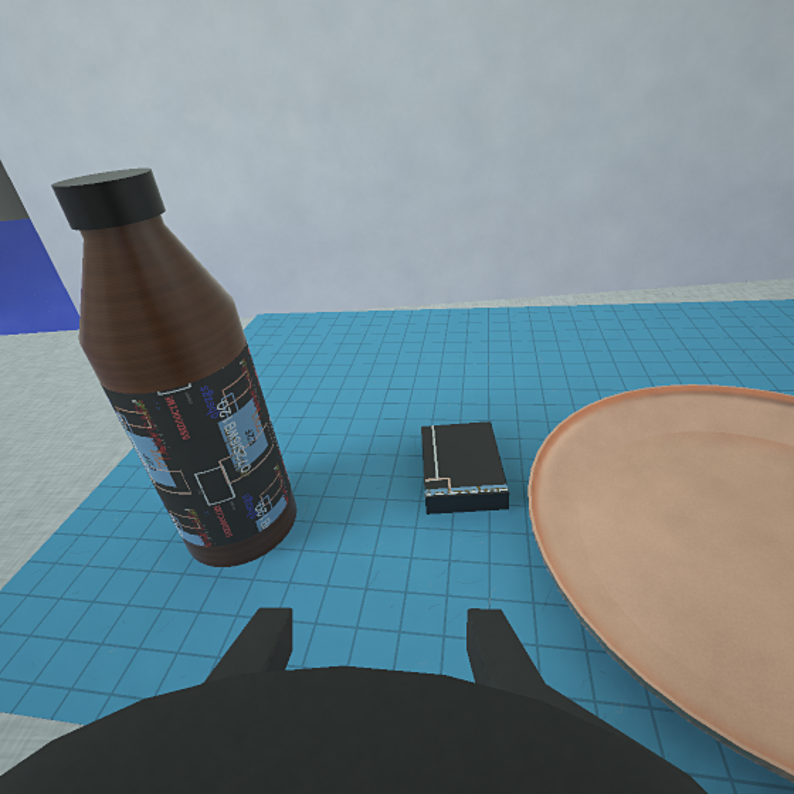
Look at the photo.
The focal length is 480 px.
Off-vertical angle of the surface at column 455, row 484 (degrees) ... 90
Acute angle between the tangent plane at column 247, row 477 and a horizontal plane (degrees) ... 90
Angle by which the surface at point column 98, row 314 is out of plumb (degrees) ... 25
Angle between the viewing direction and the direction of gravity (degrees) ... 56
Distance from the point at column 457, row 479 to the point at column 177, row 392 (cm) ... 13
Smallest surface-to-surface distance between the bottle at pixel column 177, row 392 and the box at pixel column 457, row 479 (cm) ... 7
